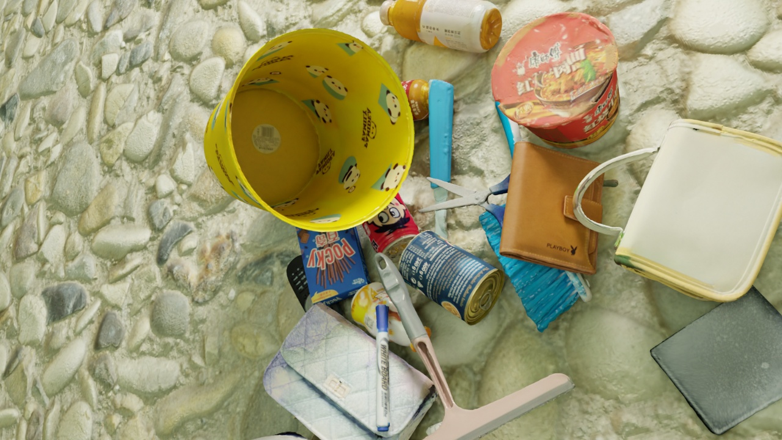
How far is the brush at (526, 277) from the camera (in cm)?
68.4
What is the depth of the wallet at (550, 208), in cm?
61.0
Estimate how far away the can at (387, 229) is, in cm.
76.0
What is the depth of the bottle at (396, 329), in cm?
72.3
